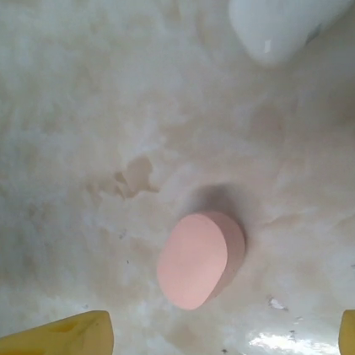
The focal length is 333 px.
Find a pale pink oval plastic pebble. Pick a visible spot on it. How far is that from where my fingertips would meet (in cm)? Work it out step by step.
Where the fingertips would meet: pixel (226, 326), depth ≈ 9.3 cm
Pale pink oval plastic pebble: pixel (201, 260), depth ≈ 17.8 cm
Ahead = object depth - fingertip depth = 17.8 - 9.3 = 8.5 cm
Right of the fingertips ≈ -1.3 cm
Down from the fingertips ≈ -0.4 cm
Straight-line distance = √(ahead² + right² + down²) = √(8.5² + (-1.3)² + (-0.4)²) = 8.6 cm
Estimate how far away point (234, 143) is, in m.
0.19
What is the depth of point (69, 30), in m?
0.26
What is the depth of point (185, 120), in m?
0.21
